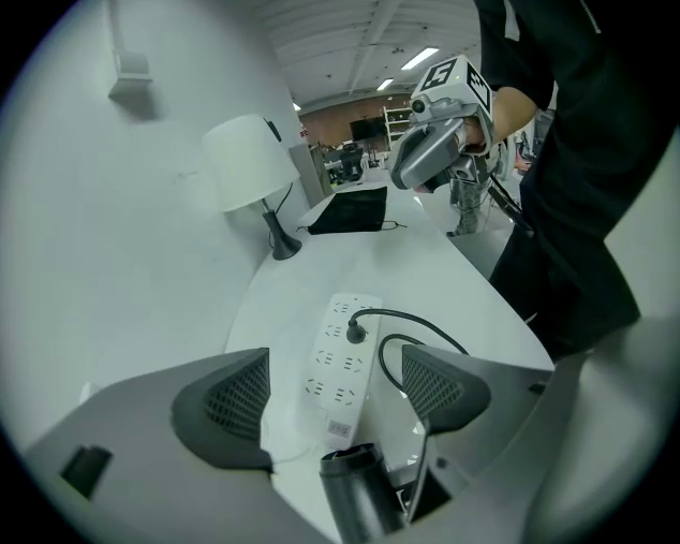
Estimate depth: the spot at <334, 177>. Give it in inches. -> 125.8 in
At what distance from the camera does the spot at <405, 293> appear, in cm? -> 29.3 cm
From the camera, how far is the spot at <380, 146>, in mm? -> 3286 mm
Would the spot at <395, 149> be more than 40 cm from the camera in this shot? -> No
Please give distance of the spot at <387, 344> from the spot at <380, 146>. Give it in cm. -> 448.6 cm
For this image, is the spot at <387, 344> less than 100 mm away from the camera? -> No
